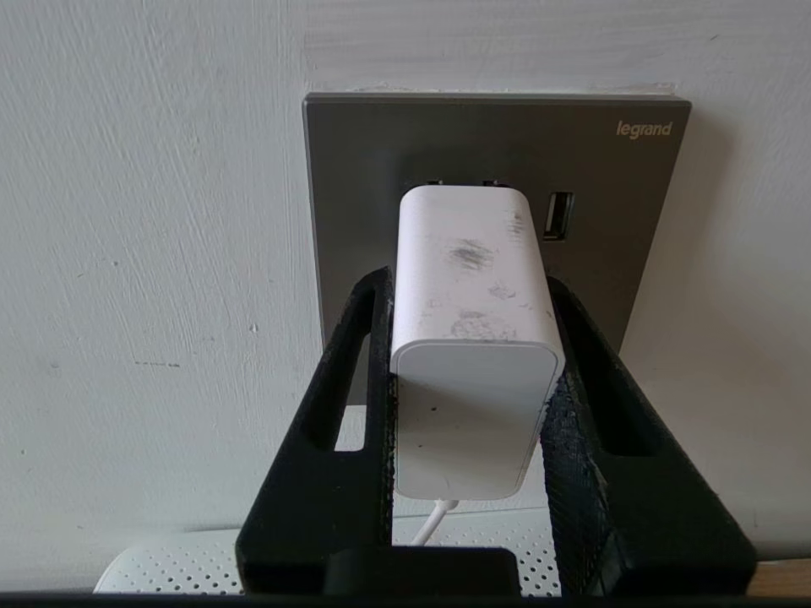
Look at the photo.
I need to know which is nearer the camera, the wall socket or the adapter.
The adapter.

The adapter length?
~71 mm.

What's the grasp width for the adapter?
~30 mm.

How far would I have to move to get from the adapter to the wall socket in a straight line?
~53 mm.

